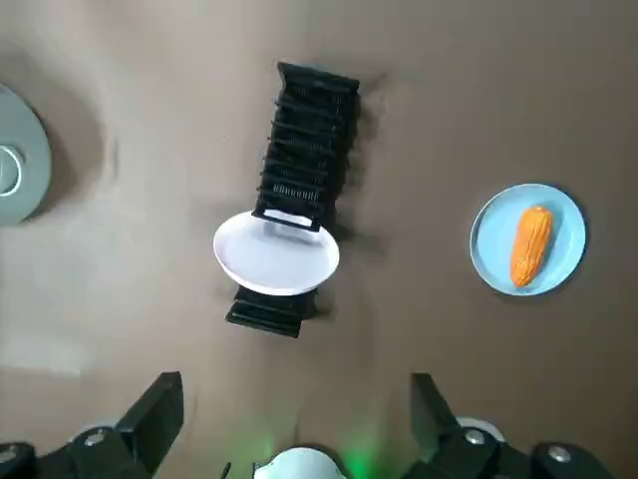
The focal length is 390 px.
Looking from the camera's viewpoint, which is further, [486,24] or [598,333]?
[598,333]

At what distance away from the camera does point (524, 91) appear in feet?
1.967

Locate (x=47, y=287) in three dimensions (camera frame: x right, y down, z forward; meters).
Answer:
(-0.497, 0.085, 0.697)

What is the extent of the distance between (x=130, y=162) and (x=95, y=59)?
170mm

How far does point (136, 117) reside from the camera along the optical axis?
0.636 meters

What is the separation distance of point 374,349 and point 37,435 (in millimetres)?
681

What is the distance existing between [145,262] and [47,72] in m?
0.349

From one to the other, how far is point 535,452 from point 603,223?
68.2 centimetres

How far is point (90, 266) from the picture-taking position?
0.687 metres

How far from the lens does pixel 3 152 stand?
53.9 cm

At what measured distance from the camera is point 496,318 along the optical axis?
0.667m

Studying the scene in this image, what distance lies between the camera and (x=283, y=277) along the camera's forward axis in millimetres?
539

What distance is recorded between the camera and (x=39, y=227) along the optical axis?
26.68 inches

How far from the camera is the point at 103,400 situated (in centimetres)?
73.3

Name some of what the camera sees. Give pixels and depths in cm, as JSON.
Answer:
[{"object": "corn", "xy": [528, 244], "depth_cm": 60.5}]

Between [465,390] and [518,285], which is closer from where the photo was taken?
[518,285]

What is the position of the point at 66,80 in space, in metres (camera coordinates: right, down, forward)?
(-0.419, -0.265, 0.631)

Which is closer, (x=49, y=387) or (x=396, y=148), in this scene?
(x=396, y=148)
